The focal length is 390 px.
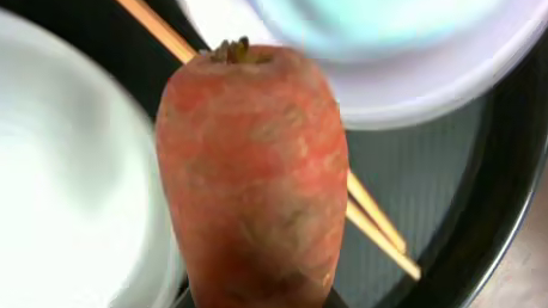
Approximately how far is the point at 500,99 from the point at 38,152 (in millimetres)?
210

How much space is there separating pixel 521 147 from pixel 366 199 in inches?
2.71

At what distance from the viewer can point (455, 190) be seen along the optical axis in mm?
186

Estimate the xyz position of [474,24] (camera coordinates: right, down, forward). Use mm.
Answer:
(65, -42, 127)

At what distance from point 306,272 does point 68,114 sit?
15.0cm

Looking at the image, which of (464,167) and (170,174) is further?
(464,167)

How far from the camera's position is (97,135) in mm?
177

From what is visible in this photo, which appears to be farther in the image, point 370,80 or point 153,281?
point 153,281

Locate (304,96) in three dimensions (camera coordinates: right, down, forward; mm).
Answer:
(5, -9, 62)

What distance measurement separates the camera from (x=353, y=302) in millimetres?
205

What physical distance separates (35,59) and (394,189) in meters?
0.173

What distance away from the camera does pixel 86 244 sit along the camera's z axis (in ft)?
0.637

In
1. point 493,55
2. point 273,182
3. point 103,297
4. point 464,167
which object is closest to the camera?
point 273,182

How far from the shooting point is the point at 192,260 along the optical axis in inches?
2.72

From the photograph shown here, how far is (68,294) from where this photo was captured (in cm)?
20.3

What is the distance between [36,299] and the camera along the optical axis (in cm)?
20.4

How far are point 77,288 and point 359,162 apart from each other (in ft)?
0.527

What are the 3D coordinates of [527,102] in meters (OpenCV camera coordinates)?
(0.105, -0.022, 0.163)

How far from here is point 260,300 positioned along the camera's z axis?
2.66 inches

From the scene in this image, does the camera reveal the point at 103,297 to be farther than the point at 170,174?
Yes

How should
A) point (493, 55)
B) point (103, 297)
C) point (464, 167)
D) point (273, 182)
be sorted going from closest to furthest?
point (273, 182), point (493, 55), point (464, 167), point (103, 297)

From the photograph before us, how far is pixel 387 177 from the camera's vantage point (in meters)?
0.184

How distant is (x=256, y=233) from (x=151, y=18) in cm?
13.0
